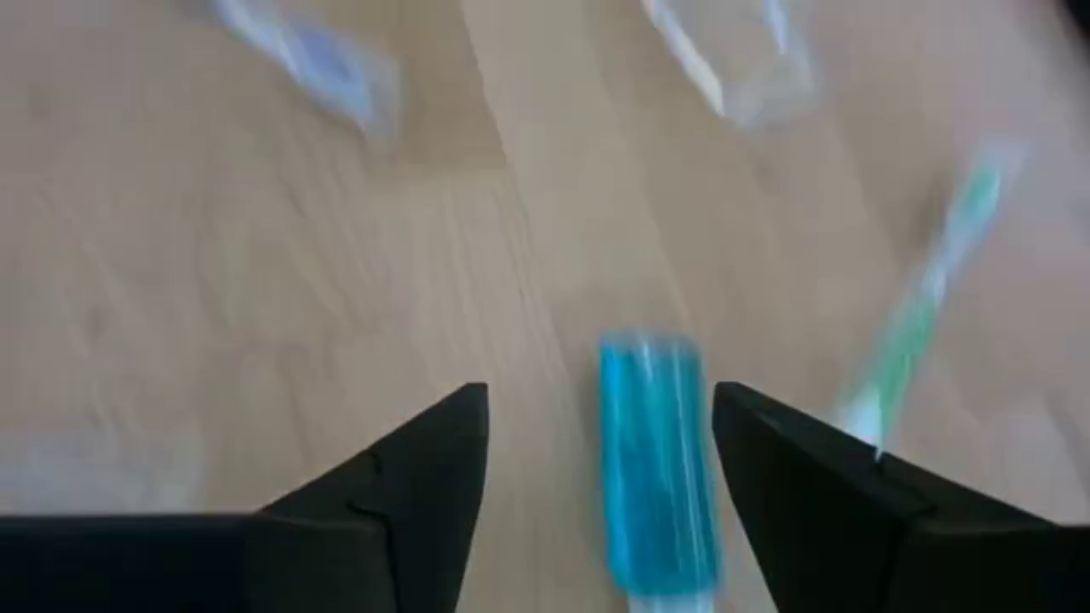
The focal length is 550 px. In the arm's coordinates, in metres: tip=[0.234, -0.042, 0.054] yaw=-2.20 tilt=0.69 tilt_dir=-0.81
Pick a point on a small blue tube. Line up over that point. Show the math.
Small blue tube: pixel (656, 460)
Spot straight below the gripper: (552, 432)
Gap right in the picture ~ 0.027 m
Gap up in the picture ~ -0.009 m
Picture right, in the arm's axes = (cos(yaw), sin(yaw)) = (cos(-2.20), sin(-2.20)) = (-0.589, -0.808)
Picture up, in the arm's axes = (-sin(yaw), cos(yaw)) = (0.808, -0.589)
Move = gap right * picture right + gap up * picture up = 0.027 * (-0.589, -0.808) + (-0.009) * (0.808, -0.589) = (-0.023, -0.017) m
Goal = tip + move = (0.234, -0.042) + (-0.023, -0.017) = (0.211, -0.059) m
Length of the move = sqrt((-0.023)**2 + (-0.017)**2) = 0.029 m
Lined up before moving (within 0.02 m)? 0.029 >= 0.02, so no
